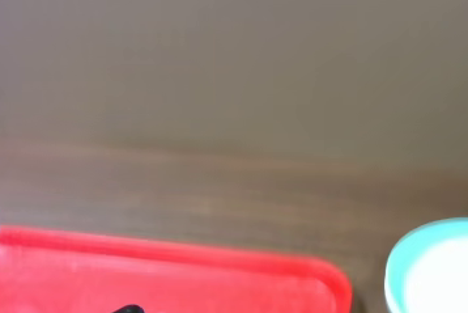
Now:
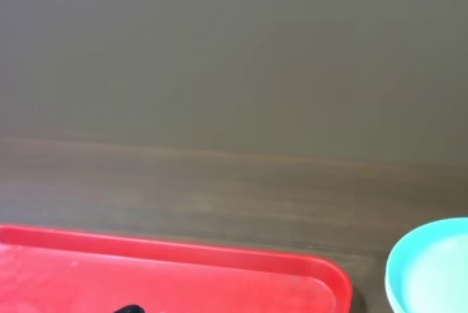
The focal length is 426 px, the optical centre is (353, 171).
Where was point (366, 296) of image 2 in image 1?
[365, 299]
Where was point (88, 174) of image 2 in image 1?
[88, 176]
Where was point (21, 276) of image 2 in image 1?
[21, 279]
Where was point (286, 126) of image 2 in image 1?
[287, 128]
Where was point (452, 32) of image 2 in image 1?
[453, 34]
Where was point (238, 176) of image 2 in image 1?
[238, 178]
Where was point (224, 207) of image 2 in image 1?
[224, 209]
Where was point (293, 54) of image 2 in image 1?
[293, 56]
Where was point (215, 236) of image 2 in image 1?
[214, 238]
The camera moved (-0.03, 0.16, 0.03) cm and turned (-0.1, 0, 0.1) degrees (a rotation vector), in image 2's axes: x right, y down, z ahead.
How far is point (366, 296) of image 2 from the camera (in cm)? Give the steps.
In image 1: (365, 299)
Lens distortion: small
Corrected for the turn = (365, 299) rotated by (0.1, 0, -0.1) degrees = (365, 298)
Shift in y = 298 - 296 = 2 px, too small to triangulate
Depth by eye ≈ 37.2 cm
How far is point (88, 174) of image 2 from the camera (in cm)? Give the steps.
In image 1: (88, 176)
Lens distortion: small
Corrected for the turn = (88, 176) rotated by (0.1, 0, -0.1) degrees = (88, 176)
Shift in y = 176 - 174 = 2 px, too small to triangulate
Depth by eye ≈ 57.8 cm
